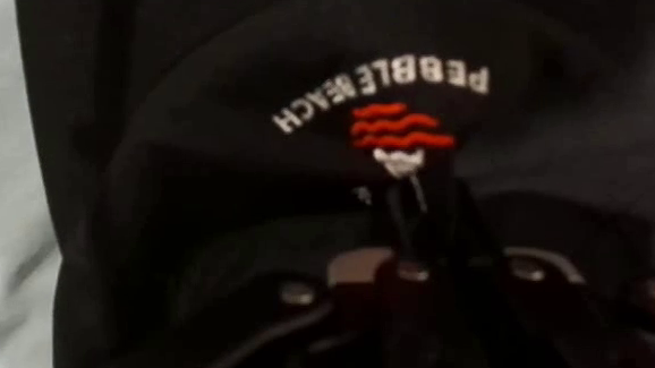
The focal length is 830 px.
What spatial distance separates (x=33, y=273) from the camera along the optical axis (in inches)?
11.83

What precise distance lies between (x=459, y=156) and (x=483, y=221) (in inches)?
0.49

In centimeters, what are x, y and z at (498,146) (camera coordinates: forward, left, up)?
(15.2, -3.1, 0.7)

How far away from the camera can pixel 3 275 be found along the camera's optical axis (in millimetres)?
299

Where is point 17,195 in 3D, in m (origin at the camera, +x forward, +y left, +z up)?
(0.294, 0.112, -0.004)

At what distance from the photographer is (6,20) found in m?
0.285

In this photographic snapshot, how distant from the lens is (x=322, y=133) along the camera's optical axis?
150mm

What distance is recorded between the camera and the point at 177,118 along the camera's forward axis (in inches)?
5.85

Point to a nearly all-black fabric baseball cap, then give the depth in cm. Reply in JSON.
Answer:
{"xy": [386, 17], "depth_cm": 14.3}

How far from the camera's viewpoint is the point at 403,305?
0.390 feet

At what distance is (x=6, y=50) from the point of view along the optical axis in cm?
28.7

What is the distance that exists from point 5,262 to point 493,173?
0.209m

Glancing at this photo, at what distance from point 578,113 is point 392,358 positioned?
7.2 centimetres

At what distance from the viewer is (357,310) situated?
126mm
